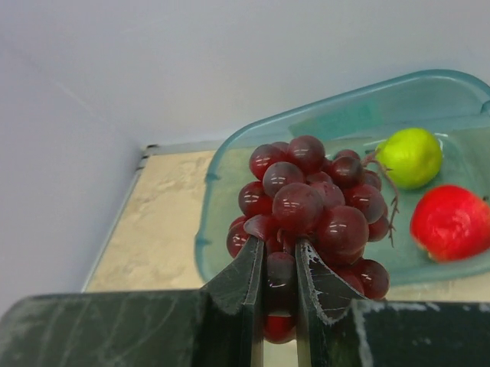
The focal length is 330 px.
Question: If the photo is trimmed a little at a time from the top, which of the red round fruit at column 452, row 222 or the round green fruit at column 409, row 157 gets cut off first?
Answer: The round green fruit.

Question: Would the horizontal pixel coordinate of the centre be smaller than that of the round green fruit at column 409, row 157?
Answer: Yes.

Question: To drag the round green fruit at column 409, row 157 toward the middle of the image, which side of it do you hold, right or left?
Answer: Left.

